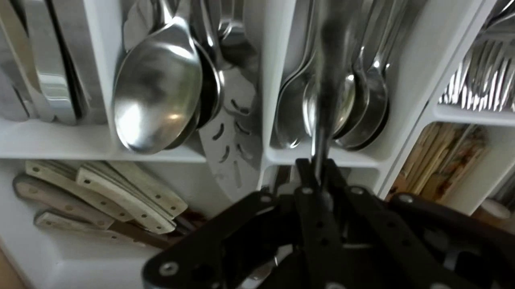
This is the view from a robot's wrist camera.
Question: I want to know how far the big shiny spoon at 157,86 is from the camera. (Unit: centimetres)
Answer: 20.1 centimetres

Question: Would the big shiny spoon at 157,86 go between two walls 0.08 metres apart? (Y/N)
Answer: Y

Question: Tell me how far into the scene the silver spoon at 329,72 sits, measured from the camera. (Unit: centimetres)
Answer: 14.4 centimetres

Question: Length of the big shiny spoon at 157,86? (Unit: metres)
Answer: 0.091 metres

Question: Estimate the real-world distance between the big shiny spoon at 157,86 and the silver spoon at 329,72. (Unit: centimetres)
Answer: 11.8 centimetres

